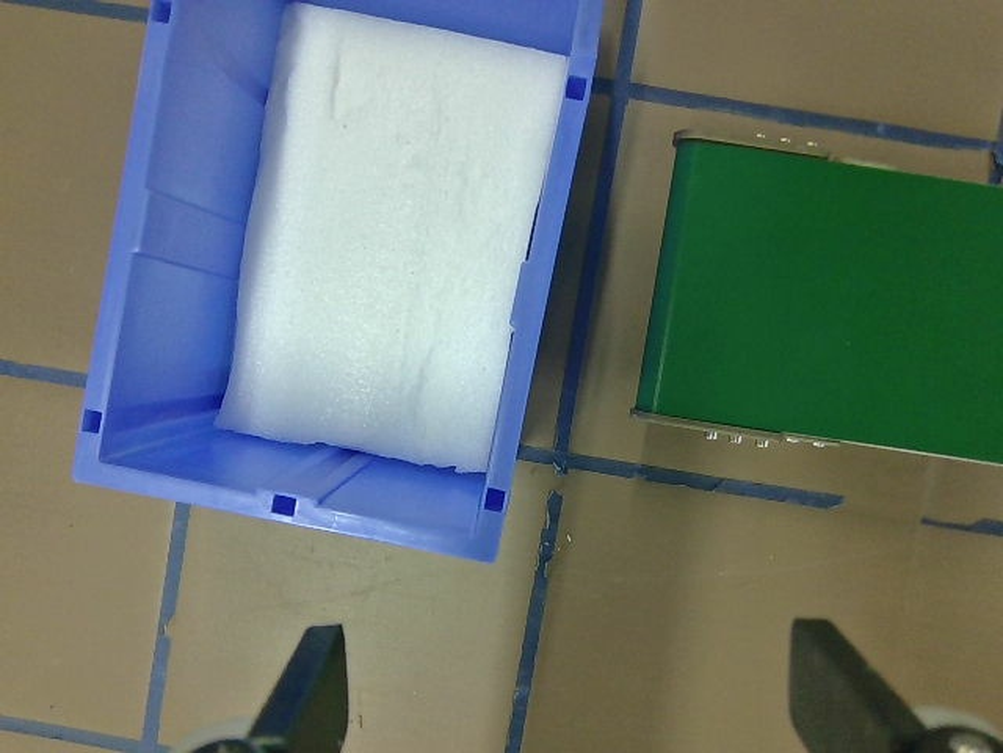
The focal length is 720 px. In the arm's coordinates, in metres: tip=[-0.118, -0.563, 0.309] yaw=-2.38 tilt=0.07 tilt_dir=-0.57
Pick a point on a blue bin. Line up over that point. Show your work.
Blue bin: at (151, 440)
Where the gripper would land: (533, 449)
Offset right in the image ≈ -0.199 m
Offset up in the image ≈ 0.019 m
Image right, in the arm's axes = (cos(yaw), sin(yaw)) = (cos(-2.38), sin(-2.38)) = (-0.724, -0.690)
Image up, in the arm's axes = (-sin(yaw), cos(yaw)) = (0.690, -0.724)
Move = offset right × image right + offset up × image up = -0.199 × (-0.724, -0.690) + 0.019 × (0.690, -0.724) = (0.157, 0.124) m
Target = tip + move = (-0.118, -0.563) + (0.157, 0.124) = (0.039, -0.439) m
Distance to move = √(0.157² + 0.124²) = 0.200 m
Lined up to begin with (within 0.02 m)? 0.200 ≥ 0.02, so no
